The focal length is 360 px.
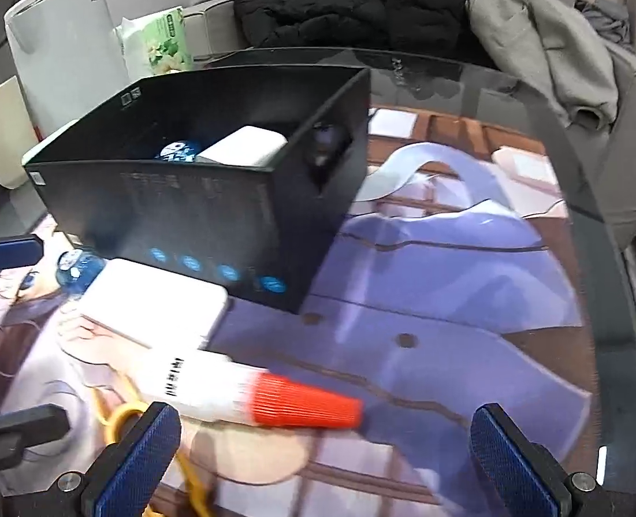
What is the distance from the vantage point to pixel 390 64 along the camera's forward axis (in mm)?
435

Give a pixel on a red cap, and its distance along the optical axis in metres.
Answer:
(304, 402), 0.110 metres

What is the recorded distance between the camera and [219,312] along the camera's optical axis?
0.503 feet

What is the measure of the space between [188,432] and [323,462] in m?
0.055

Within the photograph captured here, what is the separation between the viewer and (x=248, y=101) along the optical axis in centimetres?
21.7

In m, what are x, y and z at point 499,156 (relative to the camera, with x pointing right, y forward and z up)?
(0.141, 0.246, 0.084)

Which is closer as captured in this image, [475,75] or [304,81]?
[304,81]

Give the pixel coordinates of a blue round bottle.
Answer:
(79,266)

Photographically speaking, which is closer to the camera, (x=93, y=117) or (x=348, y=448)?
(x=348, y=448)

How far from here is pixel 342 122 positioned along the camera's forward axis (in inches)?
6.13

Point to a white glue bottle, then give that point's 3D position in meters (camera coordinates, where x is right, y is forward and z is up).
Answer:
(218,379), at (-0.035, 0.115, -0.042)

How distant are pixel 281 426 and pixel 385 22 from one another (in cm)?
83.0

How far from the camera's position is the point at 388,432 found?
0.116m

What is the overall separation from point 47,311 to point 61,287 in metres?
0.017

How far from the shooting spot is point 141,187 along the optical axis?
130mm

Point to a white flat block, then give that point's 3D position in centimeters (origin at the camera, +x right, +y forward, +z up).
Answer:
(154, 306), at (-7.9, 15.8, -2.1)

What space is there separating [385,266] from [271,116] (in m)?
0.126

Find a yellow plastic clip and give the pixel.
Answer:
(195, 490)

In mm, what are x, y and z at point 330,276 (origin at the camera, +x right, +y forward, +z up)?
(6, 170, -9)

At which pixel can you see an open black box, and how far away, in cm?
(194, 179), 11.6 cm

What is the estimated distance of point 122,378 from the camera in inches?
5.42

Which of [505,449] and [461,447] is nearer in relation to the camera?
[505,449]

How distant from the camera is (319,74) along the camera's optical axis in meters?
0.189
